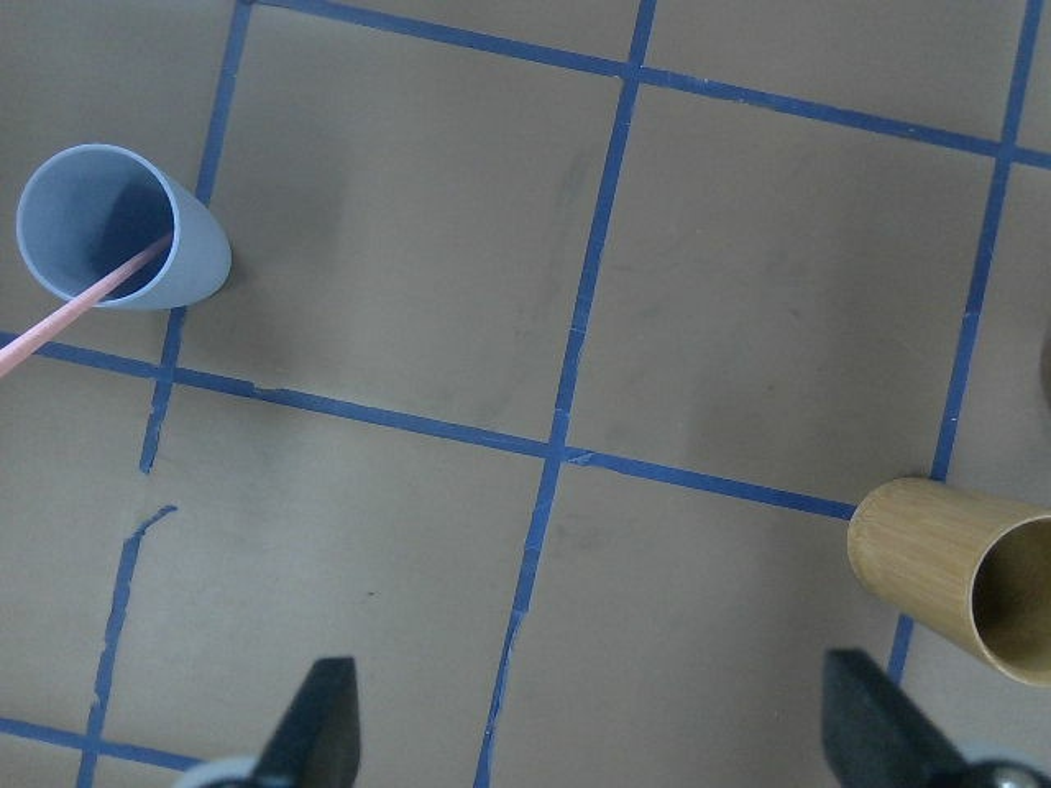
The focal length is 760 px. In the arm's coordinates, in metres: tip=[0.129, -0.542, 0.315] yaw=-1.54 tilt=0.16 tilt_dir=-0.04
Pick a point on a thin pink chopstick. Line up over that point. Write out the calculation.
Thin pink chopstick: at (20, 348)
Going straight down, the gripper lands at: (546, 511)
Gap right in the picture ~ -0.216 m
Gap up in the picture ~ 0.089 m
Picture right, in the arm's axes = (cos(yaw), sin(yaw)) = (cos(-1.54), sin(-1.54)) = (0.031, -1.000)
Picture up, in the arm's axes = (-sin(yaw), cos(yaw)) = (1.000, 0.031)
Move = gap right * picture right + gap up * picture up = -0.216 * (0.031, -1.000) + 0.089 * (1.000, 0.031) = (0.082, 0.219) m
Goal = tip + move = (0.129, -0.542) + (0.082, 0.219) = (0.211, -0.323) m
Length of the move = sqrt(0.082**2 + 0.219**2) = 0.234 m
Already lined up (within 0.02 m)? 0.234 >= 0.02, so no
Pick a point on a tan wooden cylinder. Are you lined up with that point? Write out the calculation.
Tan wooden cylinder: at (954, 557)
Going straight down, the gripper lands at: (546, 511)
Gap right in the picture ~ 0.193 m
Gap up in the picture ~ -0.017 m
Picture right, in the arm's axes = (cos(yaw), sin(yaw)) = (cos(-1.54), sin(-1.54)) = (0.031, -1.000)
Picture up, in the arm's axes = (-sin(yaw), cos(yaw)) = (1.000, 0.031)
Move = gap right * picture right + gap up * picture up = 0.193 * (0.031, -1.000) + (-0.017) * (1.000, 0.031) = (-0.011, -0.194) m
Goal = tip + move = (0.129, -0.542) + (-0.011, -0.194) = (0.118, -0.736) m
Length of the move = sqrt((-0.011)**2 + (-0.194)**2) = 0.194 m
Lined up (within 0.02 m)? 0.194 >= 0.02, so no
